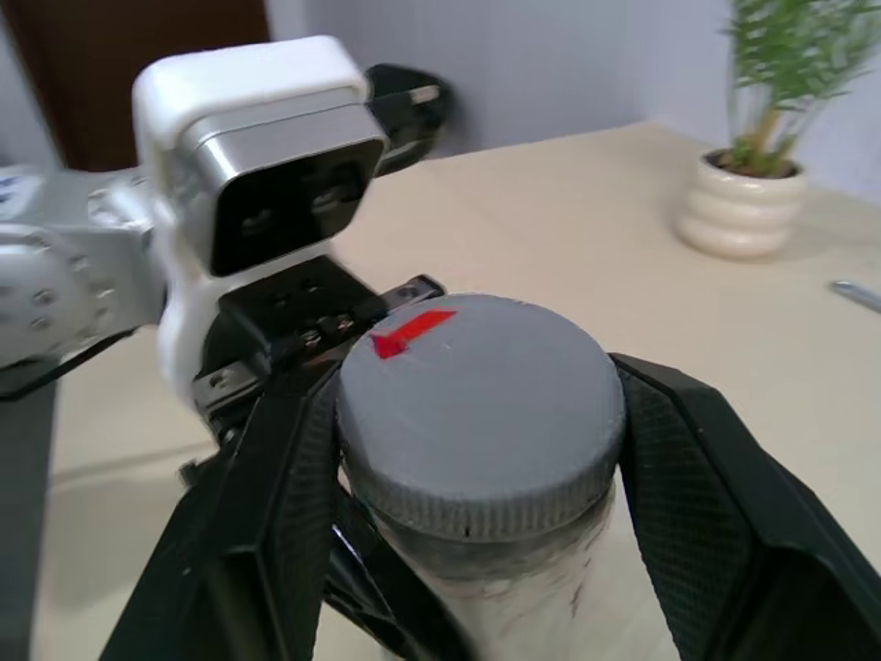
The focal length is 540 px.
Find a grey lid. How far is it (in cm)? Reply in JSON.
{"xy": [482, 434], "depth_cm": 8.1}
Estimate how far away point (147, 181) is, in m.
0.128
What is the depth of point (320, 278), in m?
0.154
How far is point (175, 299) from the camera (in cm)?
15.1
